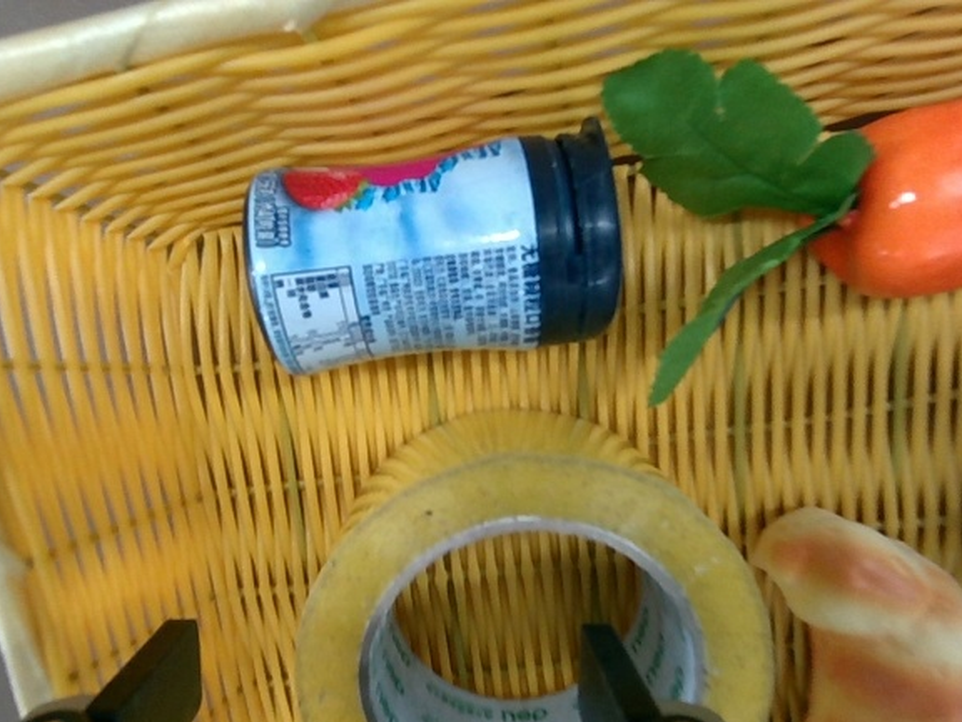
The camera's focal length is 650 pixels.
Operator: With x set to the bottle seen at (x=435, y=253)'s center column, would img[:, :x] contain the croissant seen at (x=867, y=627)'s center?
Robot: No
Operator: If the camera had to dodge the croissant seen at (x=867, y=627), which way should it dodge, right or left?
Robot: Left
